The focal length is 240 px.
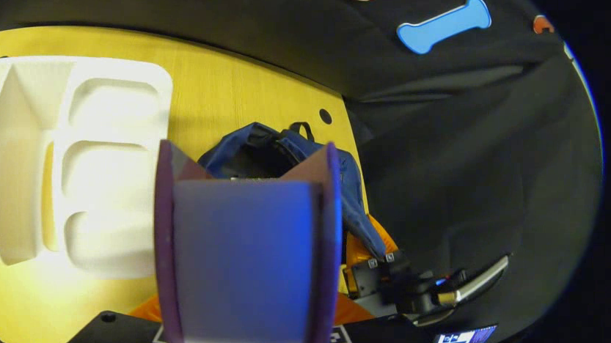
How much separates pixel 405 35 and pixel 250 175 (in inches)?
18.88

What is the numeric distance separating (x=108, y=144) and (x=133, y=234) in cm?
10.6

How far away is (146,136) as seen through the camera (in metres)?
0.192

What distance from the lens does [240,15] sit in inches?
12.49

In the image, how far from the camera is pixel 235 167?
43.0cm

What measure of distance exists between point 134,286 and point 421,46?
0.797 m

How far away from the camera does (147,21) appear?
28.1 centimetres

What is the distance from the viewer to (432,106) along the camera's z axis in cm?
72.5

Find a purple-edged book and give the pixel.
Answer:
(244, 271)

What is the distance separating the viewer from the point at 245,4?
0.287m

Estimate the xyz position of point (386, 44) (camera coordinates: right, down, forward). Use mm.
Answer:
(197, -314, 431)

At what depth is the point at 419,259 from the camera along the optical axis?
910 millimetres

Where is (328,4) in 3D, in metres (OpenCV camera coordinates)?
(0.061, -0.318, 0.301)

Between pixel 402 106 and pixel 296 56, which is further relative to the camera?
pixel 402 106

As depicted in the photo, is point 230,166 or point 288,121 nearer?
point 230,166

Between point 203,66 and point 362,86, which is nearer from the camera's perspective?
point 203,66

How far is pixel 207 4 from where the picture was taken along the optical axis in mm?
269

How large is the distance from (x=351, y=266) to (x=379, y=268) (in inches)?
1.75
